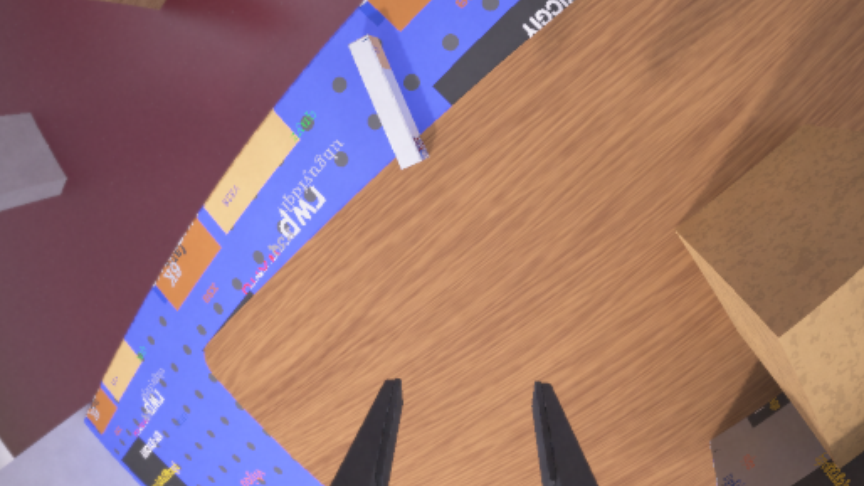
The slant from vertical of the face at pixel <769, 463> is 28 deg.
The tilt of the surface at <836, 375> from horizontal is 0 deg.
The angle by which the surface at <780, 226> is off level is 90 deg.
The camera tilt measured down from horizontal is 69 deg.
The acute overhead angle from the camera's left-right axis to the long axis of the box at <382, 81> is 65 deg.
